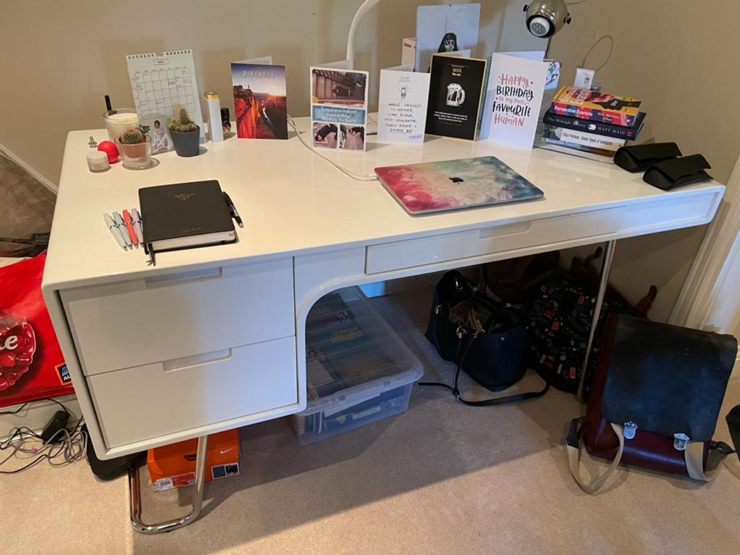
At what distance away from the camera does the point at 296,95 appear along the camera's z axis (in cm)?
174

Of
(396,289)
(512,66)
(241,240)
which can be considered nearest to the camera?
(241,240)

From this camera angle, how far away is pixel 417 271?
3.95ft

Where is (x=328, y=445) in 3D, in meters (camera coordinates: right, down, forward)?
(-0.12, 0.47, 1.62)

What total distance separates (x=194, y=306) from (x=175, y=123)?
557 mm

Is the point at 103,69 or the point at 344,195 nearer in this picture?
the point at 344,195

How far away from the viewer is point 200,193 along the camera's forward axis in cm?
117

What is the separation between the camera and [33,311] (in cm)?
141

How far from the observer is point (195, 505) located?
1.38m

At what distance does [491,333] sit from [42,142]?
4.52 ft

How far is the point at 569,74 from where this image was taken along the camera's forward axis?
6.40ft

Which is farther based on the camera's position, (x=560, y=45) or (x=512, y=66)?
(x=560, y=45)

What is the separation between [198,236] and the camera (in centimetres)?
103

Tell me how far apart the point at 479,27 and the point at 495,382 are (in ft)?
3.71

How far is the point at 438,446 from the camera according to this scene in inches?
64.1

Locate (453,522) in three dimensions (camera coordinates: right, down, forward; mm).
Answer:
(208, 607, 1429)

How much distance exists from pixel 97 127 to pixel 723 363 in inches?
69.5

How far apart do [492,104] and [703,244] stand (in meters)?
0.71

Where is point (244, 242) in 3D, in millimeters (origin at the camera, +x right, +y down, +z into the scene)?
(-231, -65, 1060)

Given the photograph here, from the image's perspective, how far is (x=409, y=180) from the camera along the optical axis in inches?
51.3

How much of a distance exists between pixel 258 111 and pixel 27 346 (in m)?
0.81

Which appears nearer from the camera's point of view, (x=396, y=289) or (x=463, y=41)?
(x=463, y=41)

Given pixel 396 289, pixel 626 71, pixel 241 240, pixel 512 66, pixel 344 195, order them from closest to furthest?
pixel 241 240
pixel 344 195
pixel 512 66
pixel 626 71
pixel 396 289
